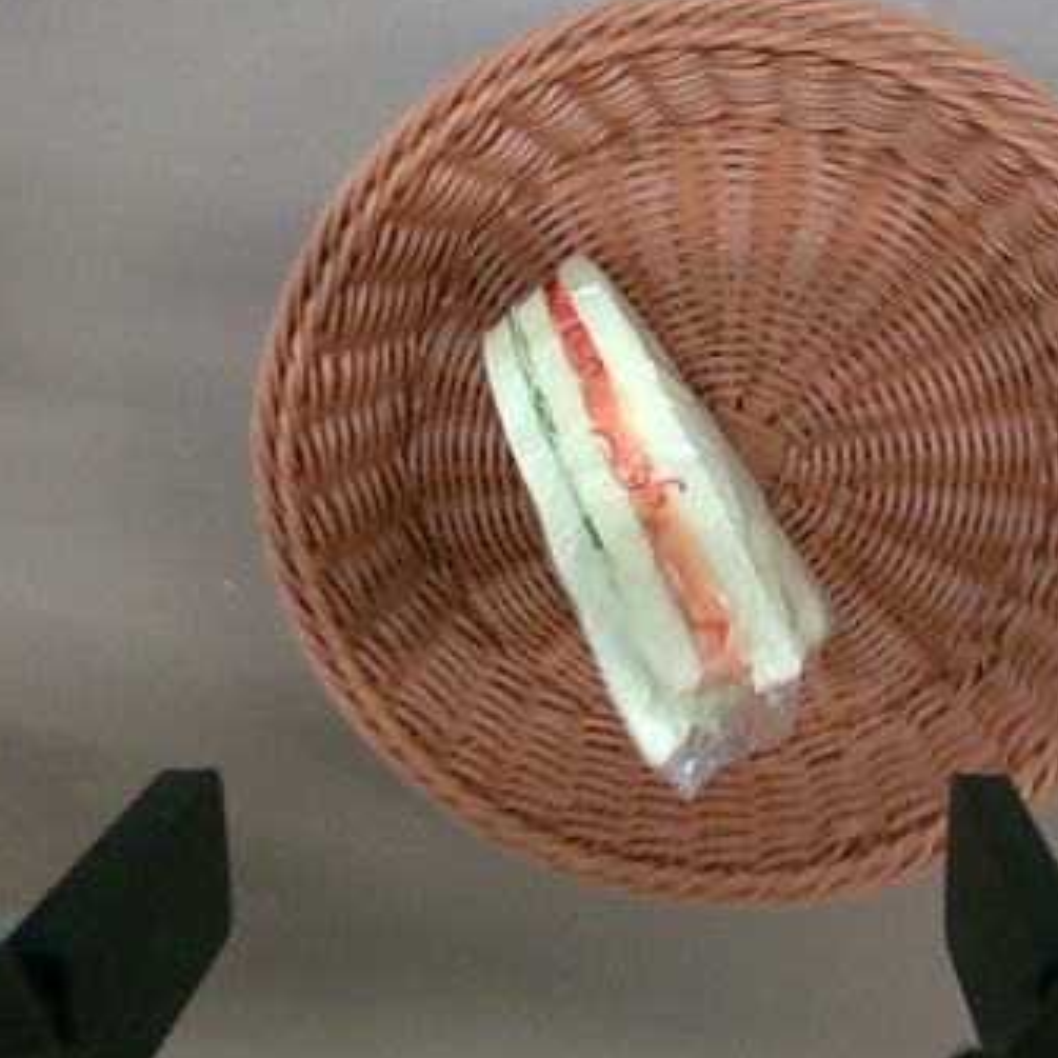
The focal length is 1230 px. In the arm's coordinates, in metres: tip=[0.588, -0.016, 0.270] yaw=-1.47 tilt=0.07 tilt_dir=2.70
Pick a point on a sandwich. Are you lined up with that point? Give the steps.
Sandwich: pixel (649, 525)
Where the gripper would land: (664, 438)
Gap right in the image ≈ -0.004 m
Gap up in the image ≈ -0.021 m
Image right, in the arm's axes = (cos(yaw), sin(yaw)) = (cos(-1.47), sin(-1.47)) = (0.101, -0.995)
Image up, in the arm's axes = (-sin(yaw), cos(yaw)) = (0.995, 0.101)
Move = gap right * image right + gap up * image up = -0.004 * (0.101, -0.995) + (-0.021) * (0.995, 0.101) = (-0.021, 0.002) m
Target = tip + move = (0.588, -0.016) + (-0.021, 0.002) = (0.567, -0.014) m
Distance to move = sqrt((-0.021)^2 + 0.002^2) = 0.021 m
Lined up (within 0.02 m)? 0.021 >= 0.02, so no
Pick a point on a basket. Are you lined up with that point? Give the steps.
Basket: pixel (1027, 257)
Where the gripper would land: (664, 438)
Gap right in the image ≈ 0.112 m
Gap up in the image ≈ 0.044 m
Image right, in the arm's axes = (cos(yaw), sin(yaw)) = (cos(-1.47), sin(-1.47)) = (0.101, -0.995)
Image up, in the arm's axes = (-sin(yaw), cos(yaw)) = (0.995, 0.101)
Move = gap right * image right + gap up * image up = 0.112 * (0.101, -0.995) + 0.044 * (0.995, 0.101) = (0.055, -0.107) m
Target = tip + move = (0.588, -0.016) + (0.055, -0.107) = (0.643, -0.123) m
Distance to move = sqrt(0.055^2 + (-0.107)^2) = 0.120 m
Lined up (within 0.02 m)? 0.120 >= 0.02, so no
